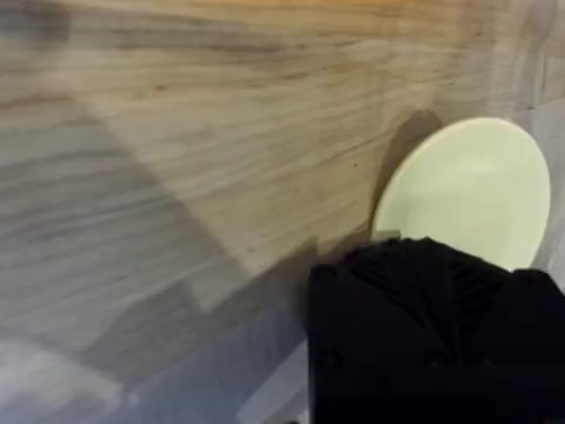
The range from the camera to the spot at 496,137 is 204 mm.
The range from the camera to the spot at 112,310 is 106 mm.
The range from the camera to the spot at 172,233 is 115 mm.
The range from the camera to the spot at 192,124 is 115 mm.
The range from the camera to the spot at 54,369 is 97 mm.
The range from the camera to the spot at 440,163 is 204 mm.
